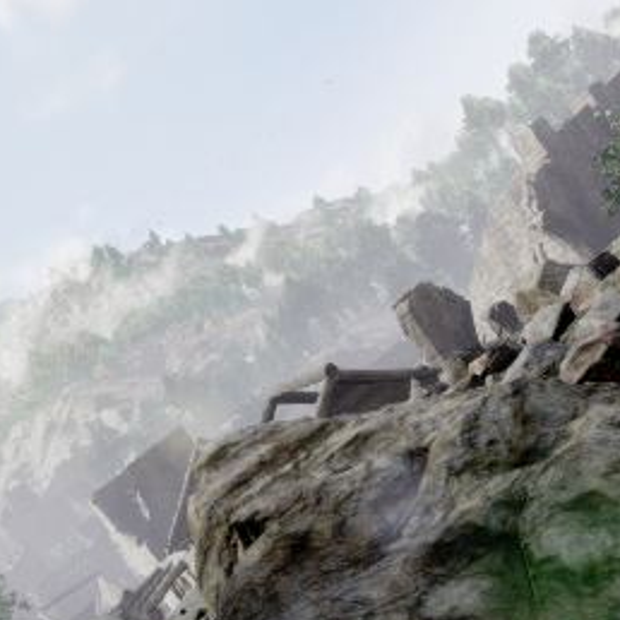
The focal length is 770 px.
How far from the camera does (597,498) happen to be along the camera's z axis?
8.32ft

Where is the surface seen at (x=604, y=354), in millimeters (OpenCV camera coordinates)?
(1687, 290, 4512)

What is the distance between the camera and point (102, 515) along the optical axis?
1749 inches

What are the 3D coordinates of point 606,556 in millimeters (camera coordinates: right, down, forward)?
(924, 772, 2320)

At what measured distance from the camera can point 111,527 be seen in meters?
44.4

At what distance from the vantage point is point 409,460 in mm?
3617

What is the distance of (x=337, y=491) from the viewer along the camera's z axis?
11.5 ft

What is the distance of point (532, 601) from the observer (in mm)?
2285

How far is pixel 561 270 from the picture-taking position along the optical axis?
395 inches

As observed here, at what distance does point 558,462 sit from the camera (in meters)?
2.87

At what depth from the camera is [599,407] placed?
3592 millimetres

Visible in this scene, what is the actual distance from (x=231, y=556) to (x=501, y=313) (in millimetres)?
28871

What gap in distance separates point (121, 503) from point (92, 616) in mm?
15512

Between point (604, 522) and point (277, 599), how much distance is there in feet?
3.96

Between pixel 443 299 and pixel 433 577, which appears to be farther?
pixel 443 299

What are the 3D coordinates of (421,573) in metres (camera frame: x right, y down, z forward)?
(0.40, 0.94, 2.63)

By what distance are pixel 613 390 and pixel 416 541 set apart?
163 cm

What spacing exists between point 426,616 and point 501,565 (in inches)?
14.4

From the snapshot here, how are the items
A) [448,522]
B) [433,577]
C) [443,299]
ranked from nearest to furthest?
1. [433,577]
2. [448,522]
3. [443,299]

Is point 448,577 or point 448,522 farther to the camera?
point 448,522

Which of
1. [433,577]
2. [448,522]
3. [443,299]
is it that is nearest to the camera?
[433,577]

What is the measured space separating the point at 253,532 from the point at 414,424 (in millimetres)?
1485
